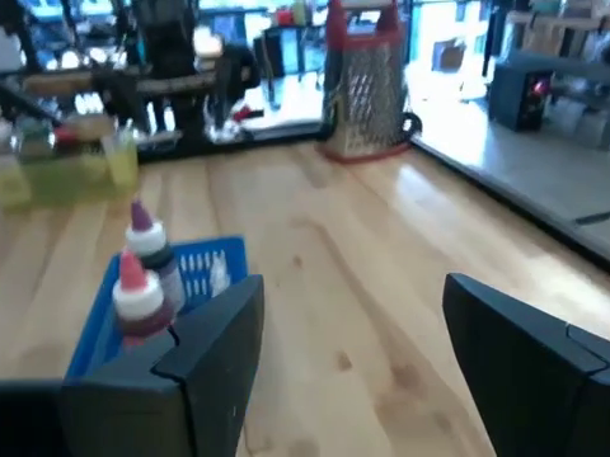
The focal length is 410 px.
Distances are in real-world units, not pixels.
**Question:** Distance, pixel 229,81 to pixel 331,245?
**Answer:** 0.222 m

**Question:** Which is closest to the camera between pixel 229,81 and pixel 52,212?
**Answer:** pixel 229,81

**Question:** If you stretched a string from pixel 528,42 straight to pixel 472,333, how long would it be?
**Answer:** 4.150 m

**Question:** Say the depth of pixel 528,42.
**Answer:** 3.426 m

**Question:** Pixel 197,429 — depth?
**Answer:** 0.063 m

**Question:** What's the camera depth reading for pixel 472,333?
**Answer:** 0.088 m

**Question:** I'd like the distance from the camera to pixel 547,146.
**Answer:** 2.990 m

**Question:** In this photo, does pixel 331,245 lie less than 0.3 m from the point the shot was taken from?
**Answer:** no

